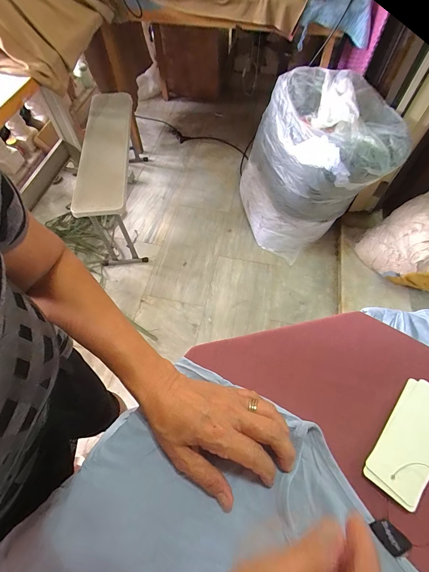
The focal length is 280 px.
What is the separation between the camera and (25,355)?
7.89 inches

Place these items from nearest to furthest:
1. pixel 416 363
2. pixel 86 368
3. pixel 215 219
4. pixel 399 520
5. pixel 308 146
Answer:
pixel 399 520 → pixel 416 363 → pixel 86 368 → pixel 308 146 → pixel 215 219

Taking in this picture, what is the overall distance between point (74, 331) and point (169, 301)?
980 mm

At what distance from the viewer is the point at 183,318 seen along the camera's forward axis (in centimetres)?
127.4

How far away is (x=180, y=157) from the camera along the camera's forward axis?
177.5 cm

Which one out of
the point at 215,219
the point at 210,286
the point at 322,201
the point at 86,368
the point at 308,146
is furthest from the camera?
the point at 215,219

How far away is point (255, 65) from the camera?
5.552 ft

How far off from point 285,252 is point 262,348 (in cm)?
120.9

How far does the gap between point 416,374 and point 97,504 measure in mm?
360

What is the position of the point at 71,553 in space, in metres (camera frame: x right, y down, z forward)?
(-0.128, 0.241, 0.250)

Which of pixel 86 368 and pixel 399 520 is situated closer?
pixel 399 520

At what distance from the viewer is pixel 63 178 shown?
1654mm

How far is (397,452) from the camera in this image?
0.875 ft

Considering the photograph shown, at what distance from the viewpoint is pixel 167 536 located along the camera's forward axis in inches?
9.86

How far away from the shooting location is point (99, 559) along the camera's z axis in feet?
0.81

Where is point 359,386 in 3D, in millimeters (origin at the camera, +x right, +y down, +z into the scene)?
(160, 111, 307)

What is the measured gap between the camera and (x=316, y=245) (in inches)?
56.87

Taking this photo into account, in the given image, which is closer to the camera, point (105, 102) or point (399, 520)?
point (399, 520)

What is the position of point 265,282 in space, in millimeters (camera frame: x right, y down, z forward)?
(251, -18, 1362)

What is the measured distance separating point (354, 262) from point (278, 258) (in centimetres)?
36.7

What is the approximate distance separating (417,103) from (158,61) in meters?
1.62

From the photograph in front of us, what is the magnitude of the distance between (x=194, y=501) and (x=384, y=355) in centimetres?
25.9

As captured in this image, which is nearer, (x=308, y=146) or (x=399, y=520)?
(x=399, y=520)
